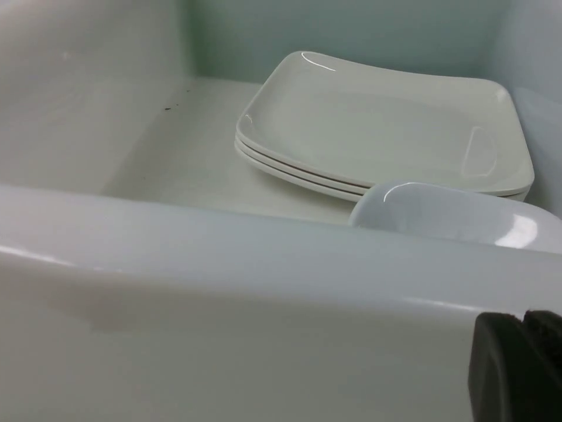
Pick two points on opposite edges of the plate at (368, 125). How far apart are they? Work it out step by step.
Physical size ≈ 23.9 cm
Edges: (248, 105), (527, 149)
Apparent size = √((527 − 248)² + (149 − 105)²) = 282 px
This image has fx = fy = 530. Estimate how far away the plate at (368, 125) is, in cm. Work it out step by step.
Depth = focal length × physical size ÷ apparent size = 530 × 23.9 ÷ 282 = 44.9 cm
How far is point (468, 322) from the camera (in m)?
0.125
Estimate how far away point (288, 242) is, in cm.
13.9
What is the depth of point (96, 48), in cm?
37.9
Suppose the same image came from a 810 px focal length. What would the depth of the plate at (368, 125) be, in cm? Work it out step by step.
Depth = focal length × physical size ÷ apparent size = 810 × 23.9 ÷ 282 = 68.6 cm
